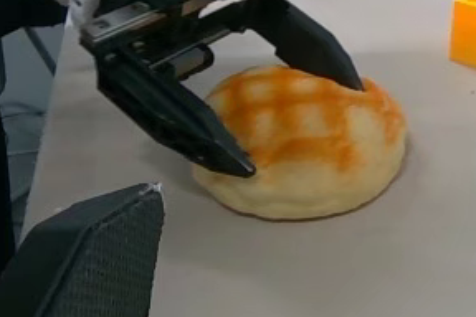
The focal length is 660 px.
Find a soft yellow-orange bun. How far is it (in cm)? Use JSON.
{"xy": [323, 141], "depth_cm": 26.1}
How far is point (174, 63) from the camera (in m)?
0.276
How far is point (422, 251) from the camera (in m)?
0.250
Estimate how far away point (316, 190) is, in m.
0.260
